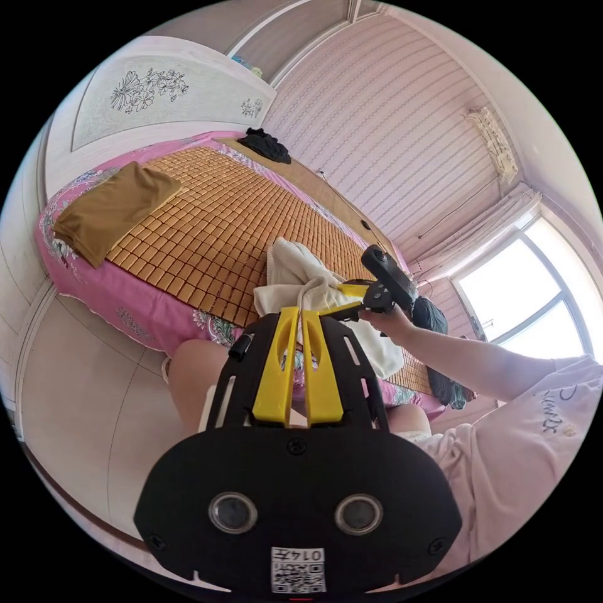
Q: Where in the image can you see a bed?
A: column 207, row 213
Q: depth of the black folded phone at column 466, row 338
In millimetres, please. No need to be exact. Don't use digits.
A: Black folded phone not found.
